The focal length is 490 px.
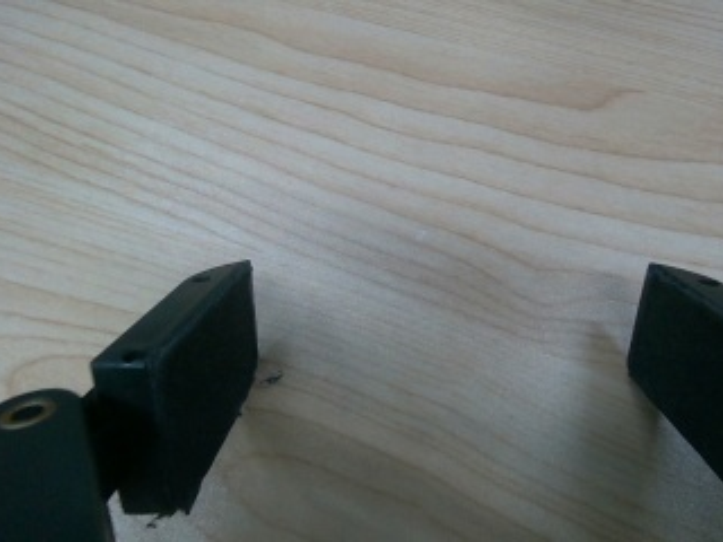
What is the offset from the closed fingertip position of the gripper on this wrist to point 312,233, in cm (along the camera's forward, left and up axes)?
(0.6, 2.8, 1.5)

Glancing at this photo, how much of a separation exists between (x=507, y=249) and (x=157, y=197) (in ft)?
0.28

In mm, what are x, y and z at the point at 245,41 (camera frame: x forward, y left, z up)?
(152, 35, 70)

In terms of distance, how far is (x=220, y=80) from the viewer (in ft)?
0.47

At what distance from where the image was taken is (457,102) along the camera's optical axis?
0.14 metres

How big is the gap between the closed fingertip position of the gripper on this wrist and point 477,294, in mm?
10

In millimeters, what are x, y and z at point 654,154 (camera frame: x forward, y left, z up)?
(122, -76, 30)

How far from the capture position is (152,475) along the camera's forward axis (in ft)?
0.21

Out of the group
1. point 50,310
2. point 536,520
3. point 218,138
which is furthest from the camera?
point 218,138

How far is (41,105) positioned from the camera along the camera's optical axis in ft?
0.47

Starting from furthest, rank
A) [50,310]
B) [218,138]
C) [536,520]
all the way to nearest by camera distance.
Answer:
[218,138] > [50,310] > [536,520]

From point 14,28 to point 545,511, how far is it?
0.660 feet

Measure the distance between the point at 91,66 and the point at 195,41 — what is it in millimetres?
31

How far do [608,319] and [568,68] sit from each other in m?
0.08

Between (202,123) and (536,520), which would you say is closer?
(536,520)

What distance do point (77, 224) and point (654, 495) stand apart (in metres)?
0.14

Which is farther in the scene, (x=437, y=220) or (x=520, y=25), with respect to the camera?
(x=520, y=25)

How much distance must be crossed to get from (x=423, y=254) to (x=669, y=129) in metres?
0.08

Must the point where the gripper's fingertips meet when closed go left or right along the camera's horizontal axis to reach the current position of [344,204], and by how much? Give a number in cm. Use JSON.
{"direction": "left", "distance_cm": 2.0}

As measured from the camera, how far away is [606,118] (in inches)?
5.07

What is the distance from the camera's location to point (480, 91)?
137 mm

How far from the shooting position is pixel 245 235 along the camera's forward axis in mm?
119

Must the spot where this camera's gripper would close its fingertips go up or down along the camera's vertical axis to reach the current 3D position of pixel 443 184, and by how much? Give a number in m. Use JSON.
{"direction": "up", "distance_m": 0.028}

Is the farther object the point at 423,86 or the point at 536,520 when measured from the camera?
the point at 423,86

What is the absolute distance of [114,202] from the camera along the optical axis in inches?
4.96

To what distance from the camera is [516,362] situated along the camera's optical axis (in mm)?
99

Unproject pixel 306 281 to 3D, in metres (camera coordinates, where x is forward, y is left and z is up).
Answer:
(0.112, 0.012, -0.002)
